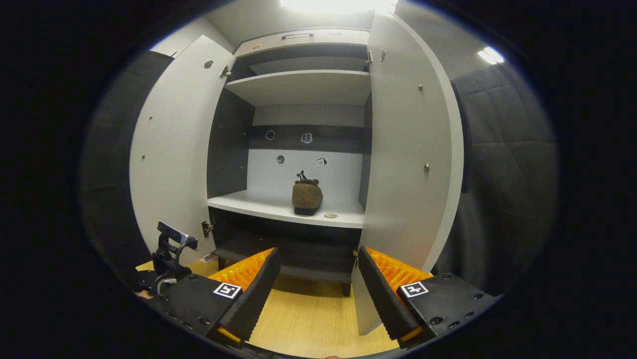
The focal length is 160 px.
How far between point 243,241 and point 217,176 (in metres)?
0.286

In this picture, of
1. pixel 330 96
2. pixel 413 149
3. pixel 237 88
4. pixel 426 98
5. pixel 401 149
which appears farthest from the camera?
pixel 330 96

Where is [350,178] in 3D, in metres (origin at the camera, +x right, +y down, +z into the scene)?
(0.126, -0.023, 0.631)

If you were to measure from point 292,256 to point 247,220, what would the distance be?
1.034ft

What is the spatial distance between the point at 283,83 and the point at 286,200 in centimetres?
46.4

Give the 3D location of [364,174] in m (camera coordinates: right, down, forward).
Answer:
(0.165, -0.036, 0.562)

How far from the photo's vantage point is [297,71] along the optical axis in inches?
13.99

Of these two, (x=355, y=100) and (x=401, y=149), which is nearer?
(x=401, y=149)

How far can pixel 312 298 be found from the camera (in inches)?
14.85

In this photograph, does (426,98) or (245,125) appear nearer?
(426,98)

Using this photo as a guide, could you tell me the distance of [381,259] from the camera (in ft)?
0.373

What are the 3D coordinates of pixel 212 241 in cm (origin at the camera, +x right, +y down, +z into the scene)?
(-35.6, 21.9, 41.3)

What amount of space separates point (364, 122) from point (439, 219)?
0.584 metres

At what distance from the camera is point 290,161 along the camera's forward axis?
64.9cm

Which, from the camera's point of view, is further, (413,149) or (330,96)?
(330,96)

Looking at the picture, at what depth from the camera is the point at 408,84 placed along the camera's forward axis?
0.453 feet

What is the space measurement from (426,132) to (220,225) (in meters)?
0.613

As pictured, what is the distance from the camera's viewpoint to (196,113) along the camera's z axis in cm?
30.2

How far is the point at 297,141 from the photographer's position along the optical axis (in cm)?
63.4

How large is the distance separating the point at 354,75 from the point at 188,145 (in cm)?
50.8

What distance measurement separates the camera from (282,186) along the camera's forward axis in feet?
2.188

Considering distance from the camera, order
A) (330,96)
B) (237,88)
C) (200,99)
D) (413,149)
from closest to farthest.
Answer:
(413,149), (200,99), (237,88), (330,96)

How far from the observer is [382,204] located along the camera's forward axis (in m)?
0.254
